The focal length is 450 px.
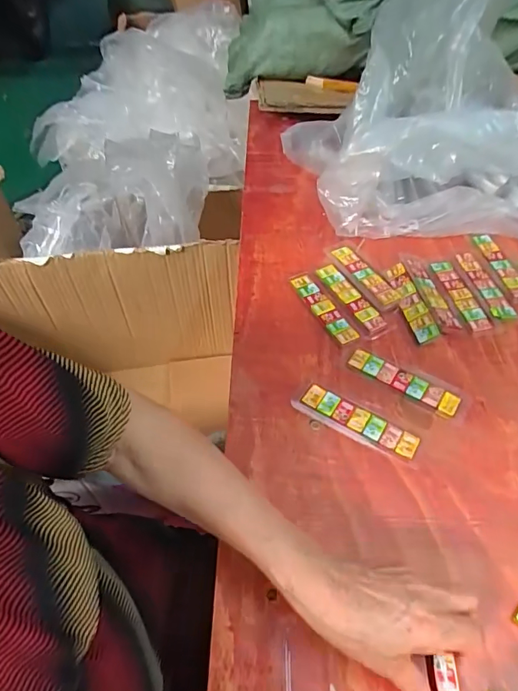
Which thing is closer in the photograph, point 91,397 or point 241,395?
point 91,397

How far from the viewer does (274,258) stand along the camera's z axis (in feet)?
2.022

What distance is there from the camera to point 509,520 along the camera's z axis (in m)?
0.399

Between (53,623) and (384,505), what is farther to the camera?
(384,505)

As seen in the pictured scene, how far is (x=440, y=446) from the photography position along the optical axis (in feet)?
1.467

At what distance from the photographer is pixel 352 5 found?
34.94 inches

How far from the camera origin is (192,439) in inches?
13.64

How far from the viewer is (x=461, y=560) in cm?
37.7

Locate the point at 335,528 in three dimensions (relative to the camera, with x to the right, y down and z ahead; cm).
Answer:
(6.8, 16.2, 39.9)

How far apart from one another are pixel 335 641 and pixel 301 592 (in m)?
0.037

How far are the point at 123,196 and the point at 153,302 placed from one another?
15.24 inches

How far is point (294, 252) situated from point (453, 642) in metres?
0.467

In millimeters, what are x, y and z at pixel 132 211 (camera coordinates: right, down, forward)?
(-310, -328, 1106)

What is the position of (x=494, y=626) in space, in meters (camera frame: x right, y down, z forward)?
(0.181, 0.217, 0.348)

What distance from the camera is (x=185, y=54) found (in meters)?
1.494

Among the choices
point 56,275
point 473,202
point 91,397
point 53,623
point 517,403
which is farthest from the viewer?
point 56,275

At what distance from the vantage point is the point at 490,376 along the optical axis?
489mm

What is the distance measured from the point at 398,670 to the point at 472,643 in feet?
0.173

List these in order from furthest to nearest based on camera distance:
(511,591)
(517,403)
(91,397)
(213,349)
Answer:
1. (213,349)
2. (517,403)
3. (511,591)
4. (91,397)

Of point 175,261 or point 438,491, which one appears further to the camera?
point 175,261

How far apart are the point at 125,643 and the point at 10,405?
23.6 centimetres

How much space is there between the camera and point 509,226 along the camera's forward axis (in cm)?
65.0

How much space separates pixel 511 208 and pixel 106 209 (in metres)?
0.834
